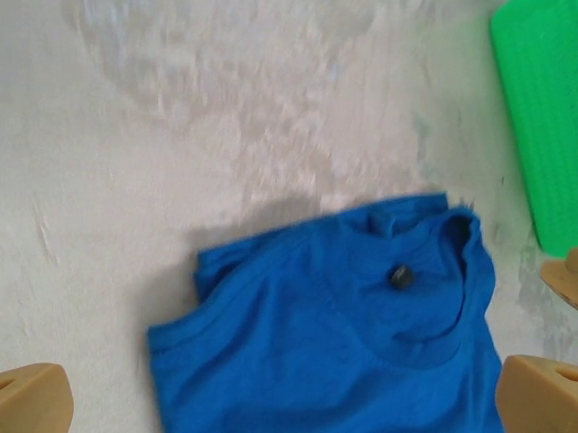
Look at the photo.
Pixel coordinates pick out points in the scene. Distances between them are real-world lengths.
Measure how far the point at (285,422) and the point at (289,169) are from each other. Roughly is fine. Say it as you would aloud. fourteen centimetres
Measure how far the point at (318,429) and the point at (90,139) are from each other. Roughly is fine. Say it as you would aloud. eighteen centimetres
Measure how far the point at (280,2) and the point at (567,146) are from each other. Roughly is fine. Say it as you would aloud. thirty-six centimetres
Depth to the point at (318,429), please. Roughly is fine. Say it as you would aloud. twenty-two centimetres
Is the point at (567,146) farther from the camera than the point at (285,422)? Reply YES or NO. YES
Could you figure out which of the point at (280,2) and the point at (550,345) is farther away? the point at (550,345)
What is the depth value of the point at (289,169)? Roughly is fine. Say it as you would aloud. twenty-six centimetres
